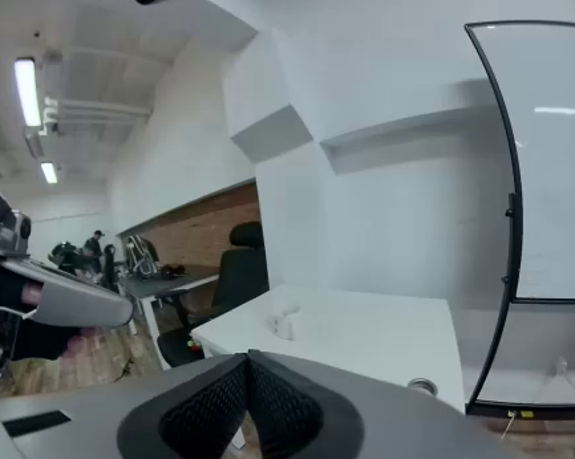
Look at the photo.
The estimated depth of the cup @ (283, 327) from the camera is 54.0 cm.
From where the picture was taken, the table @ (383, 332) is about 53.3 cm away.
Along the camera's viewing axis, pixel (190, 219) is 193.7 cm out.
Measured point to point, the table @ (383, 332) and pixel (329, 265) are 43.4 cm apart.
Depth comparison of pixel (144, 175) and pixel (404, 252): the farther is pixel (144, 175).
